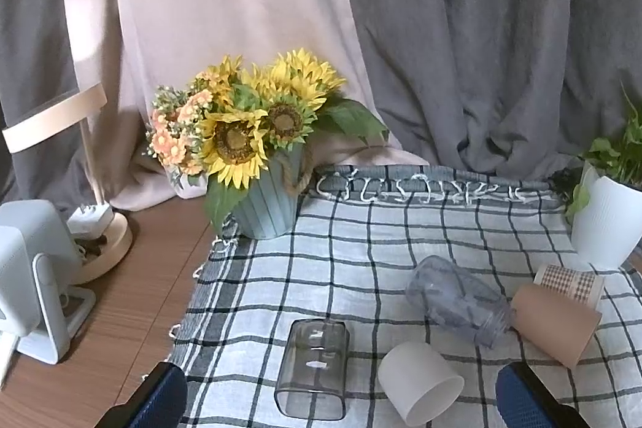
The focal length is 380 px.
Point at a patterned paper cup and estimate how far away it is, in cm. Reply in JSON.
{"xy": [569, 279], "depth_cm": 40.8}
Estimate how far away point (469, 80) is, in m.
0.521
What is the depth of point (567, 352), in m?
0.347
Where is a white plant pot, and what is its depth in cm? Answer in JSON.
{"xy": [612, 221], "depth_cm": 44.5}
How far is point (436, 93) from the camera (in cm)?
53.3
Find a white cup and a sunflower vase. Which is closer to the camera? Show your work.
White cup: pixel (418, 382), depth ≈ 31.5 cm
Sunflower vase: pixel (260, 204), depth ≈ 52.9 cm
Compare the depths: 31.5 < 52.9
Answer: white cup
